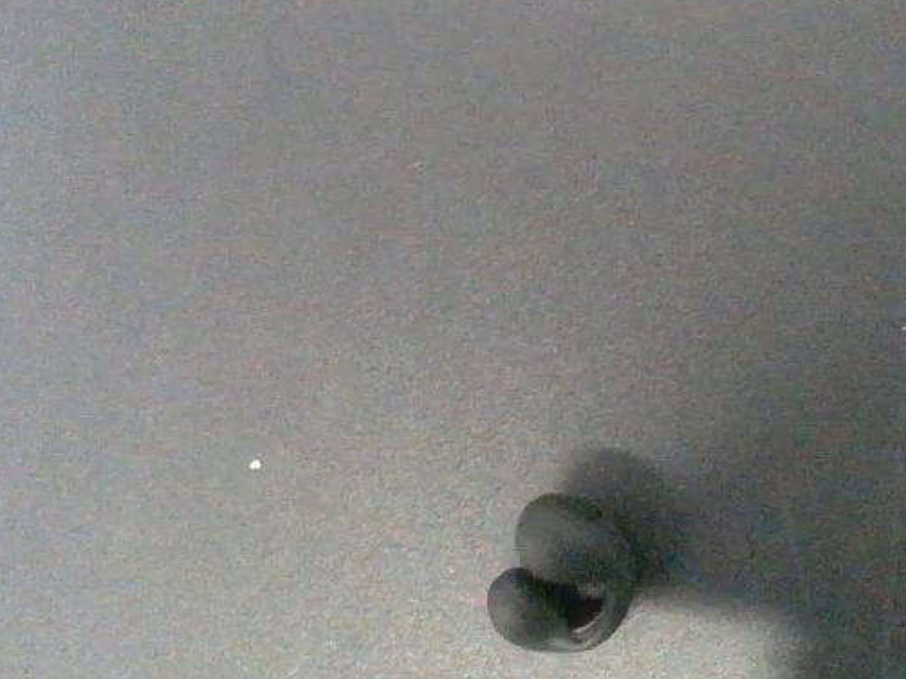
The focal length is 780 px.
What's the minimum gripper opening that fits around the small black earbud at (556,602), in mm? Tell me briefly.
The width across the small black earbud at (556,602) works out to 19 millimeters.

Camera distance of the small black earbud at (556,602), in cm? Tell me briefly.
The small black earbud at (556,602) appears at a camera distance of 12.6 centimeters.

